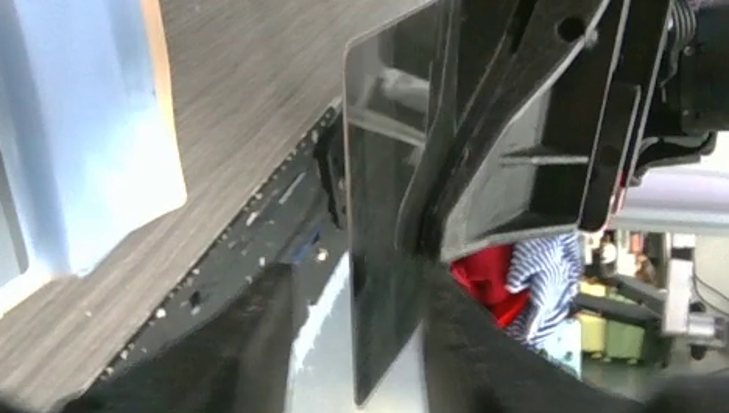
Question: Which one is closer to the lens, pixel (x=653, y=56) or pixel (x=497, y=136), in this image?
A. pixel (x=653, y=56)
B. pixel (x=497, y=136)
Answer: B.

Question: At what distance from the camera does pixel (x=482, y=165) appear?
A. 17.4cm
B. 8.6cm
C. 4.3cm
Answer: A.

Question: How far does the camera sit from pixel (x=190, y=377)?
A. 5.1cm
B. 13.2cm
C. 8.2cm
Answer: C.

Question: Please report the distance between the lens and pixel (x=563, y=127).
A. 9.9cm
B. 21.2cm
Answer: B.

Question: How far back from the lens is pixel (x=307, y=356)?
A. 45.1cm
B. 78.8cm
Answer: A.

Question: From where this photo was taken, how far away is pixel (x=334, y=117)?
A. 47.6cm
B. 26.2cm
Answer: A.

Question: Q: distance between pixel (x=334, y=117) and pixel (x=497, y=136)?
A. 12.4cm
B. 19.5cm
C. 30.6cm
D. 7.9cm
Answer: C.

